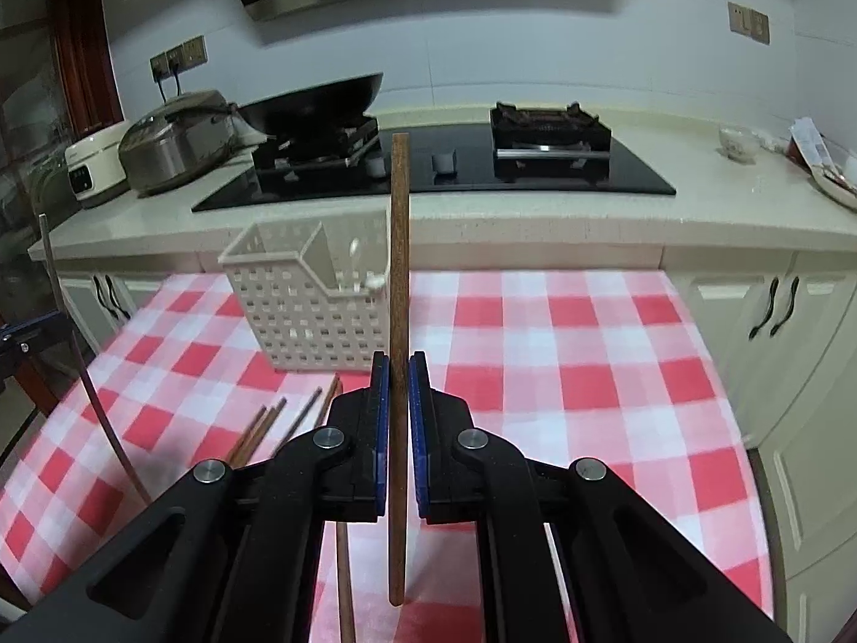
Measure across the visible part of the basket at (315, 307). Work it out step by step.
True size ≈ 15.6 cm
Edge pixels: (303, 219), (303, 370)
Apparent size = 370 − 219 = 151 px
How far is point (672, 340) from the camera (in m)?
0.333
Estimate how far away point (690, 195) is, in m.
0.422
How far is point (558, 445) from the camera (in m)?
0.271
